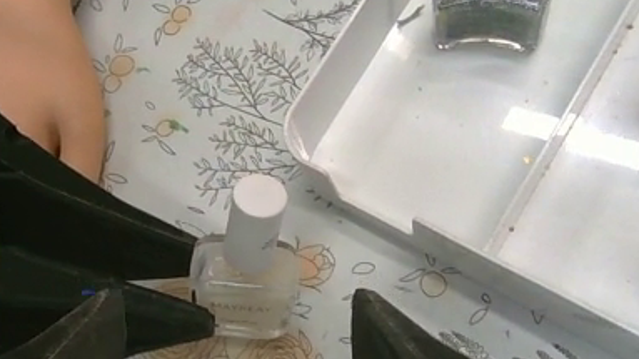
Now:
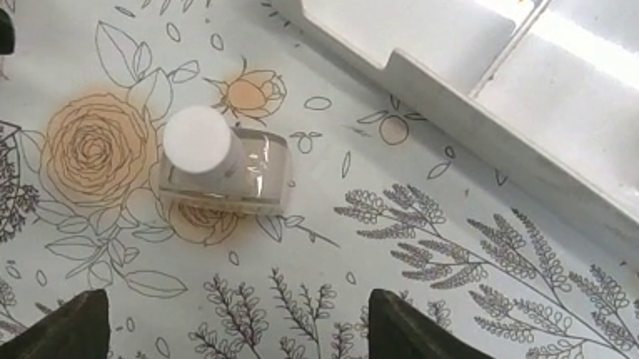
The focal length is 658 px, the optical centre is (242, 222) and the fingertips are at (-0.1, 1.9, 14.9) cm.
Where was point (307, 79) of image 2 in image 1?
[352, 248]
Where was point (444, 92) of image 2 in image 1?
[461, 249]
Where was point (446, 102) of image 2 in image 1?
[467, 257]
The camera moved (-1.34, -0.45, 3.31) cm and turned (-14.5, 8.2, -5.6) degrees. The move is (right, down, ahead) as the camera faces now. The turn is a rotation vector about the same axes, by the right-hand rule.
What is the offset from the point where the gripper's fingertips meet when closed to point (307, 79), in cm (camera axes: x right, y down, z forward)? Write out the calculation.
In image 1: (352, 248)
Lens distortion: small
Without the rotation = (352, 248) rotated by (14.5, -8.2, 5.6) degrees = (263, 86)
Shift in x = 263 − 307 = -44 px
Pixels from centre = 263 − 242 = 21 px
Depth = (focal length × move right − pixels from centre × move ahead) / shift = (658 × (-1.34) − 21 × 3.31) / (-44) = (-881.72 − 69.51) / (-44) = -951.23 / (-44) = 21.6 cm
Right of the camera = (x − centre x) × depth / focal length = (307 − 242) × 21.6 / 658 = 2.1 cm
Down from the camera = (y − centre y) × depth / focal length = (79 − 222) × 21.6 / 658 = -4.7 cm
From the fingertips = (right, down, depth) − fingertips = (2.1, -4.7, 21.6) − (-0.1, 1.9, 14.9) = (2.2, -6.6, 6.7) cm
Between the fingers? no
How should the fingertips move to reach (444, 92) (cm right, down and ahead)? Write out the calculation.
In image 1: (461, 249)
Lens distortion: small
Without the rotation = (461, 249) rotated by (14.5, -8.2, 5.6) degrees = (368, 99)
Shift in x = 368 − 444 = -76 px
Pixels from centre = 368 − 242 = 126 px
Depth = (focal length × move right − pixels from centre × move ahead) / shift = (658 × (-1.34) − 126 × 3.31) / (-76) = (-881.72 − 417.06) / (-76) = -1298.78 / (-76) = 17.1 cm
Right of the camera = (x − centre x) × depth / focal length = (444 − 242) × 17.1 / 658 = 5.2 cm
Down from the camera = (y − centre y) × depth / focal length = (92 − 222) × 17.1 / 658 = -3.4 cm
From the fingertips = (right, down, depth) − fingertips = (5.2, -3.4, 17.1) − (-0.1, 1.9, 14.9) = (5.3, -5.3, 2.2) cm
Between the fingers? no
